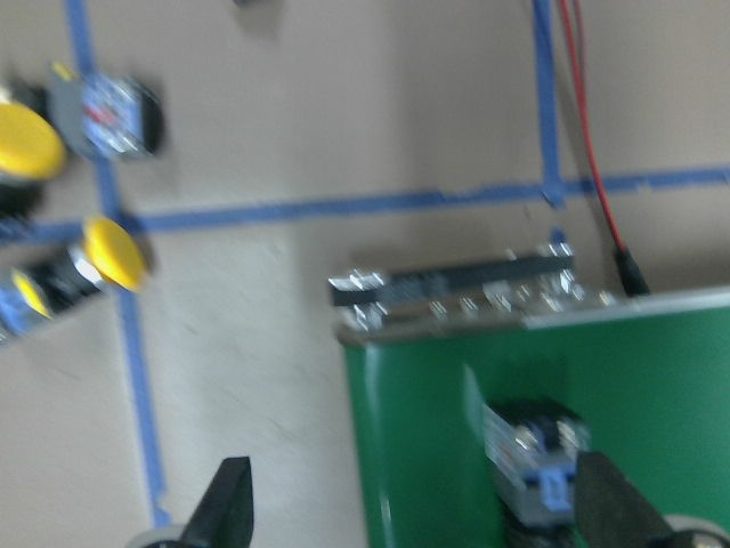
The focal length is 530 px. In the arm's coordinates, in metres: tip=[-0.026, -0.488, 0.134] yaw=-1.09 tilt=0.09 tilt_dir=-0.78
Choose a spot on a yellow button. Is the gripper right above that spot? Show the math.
Yellow button: at (31, 147)
Spot straight below the gripper: (384, 397)
Error right in the picture: about -0.150 m
Error up in the picture: about 0.110 m
Picture right, in the arm's axes = (cos(yaw), sin(yaw)) = (cos(-1.09), sin(-1.09)) = (0.462, -0.887)
Picture up, in the arm's axes = (-sin(yaw), cos(yaw)) = (0.887, 0.462)
Move = error right * picture right + error up * picture up = -0.150 * (0.462, -0.887) + 0.110 * (0.887, 0.462) = (0.028, 0.184) m
Goal = tip + move = (-0.026, -0.488) + (0.028, 0.184) = (0.002, -0.304) m
Length of the move = sqrt(0.028^2 + 0.184^2) = 0.186 m
Lined up (within 0.02 m)? 0.186 >= 0.02, so no
